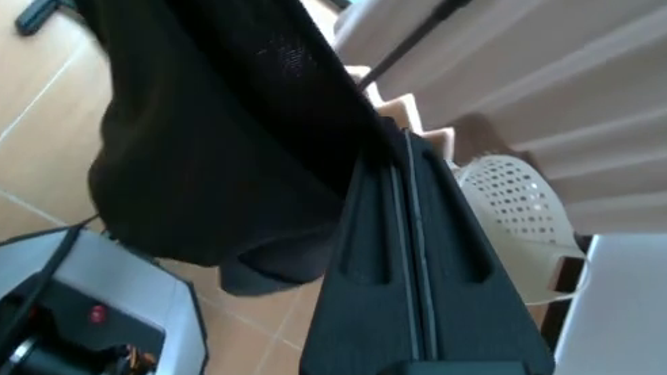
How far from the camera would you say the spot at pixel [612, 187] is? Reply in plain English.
1227 millimetres from the camera.

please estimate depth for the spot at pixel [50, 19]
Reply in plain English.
1165 millimetres or so.

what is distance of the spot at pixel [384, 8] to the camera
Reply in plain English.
Roughly 1012 millimetres from the viewpoint.

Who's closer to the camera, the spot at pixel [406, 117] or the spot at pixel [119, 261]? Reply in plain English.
The spot at pixel [119, 261] is closer.

